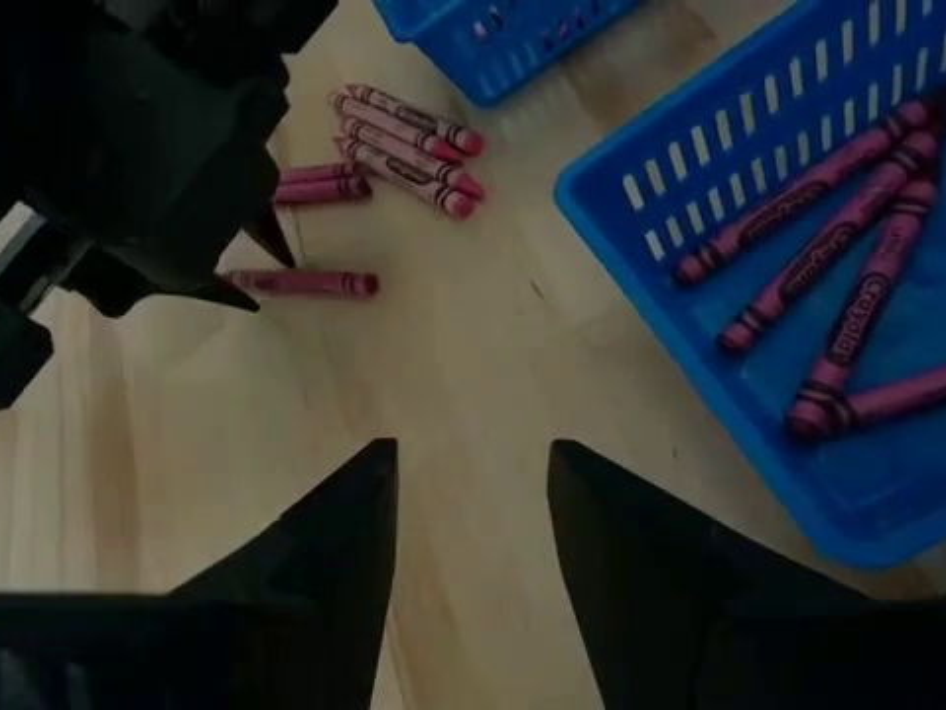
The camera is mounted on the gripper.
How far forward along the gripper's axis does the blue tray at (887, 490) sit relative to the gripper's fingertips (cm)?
4.1 cm
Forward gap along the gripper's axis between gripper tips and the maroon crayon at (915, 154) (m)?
0.088 m
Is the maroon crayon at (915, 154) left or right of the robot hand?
Right
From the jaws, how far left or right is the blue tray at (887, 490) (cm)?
10.5 cm right
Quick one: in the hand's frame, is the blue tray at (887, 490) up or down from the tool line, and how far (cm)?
2.8 cm down
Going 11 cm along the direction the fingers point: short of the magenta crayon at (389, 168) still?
Yep
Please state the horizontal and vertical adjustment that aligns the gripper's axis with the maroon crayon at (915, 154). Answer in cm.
12.6 cm right, 4.9 cm up
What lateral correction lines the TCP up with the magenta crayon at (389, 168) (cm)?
2.5 cm left
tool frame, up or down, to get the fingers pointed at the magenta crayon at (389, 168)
Up
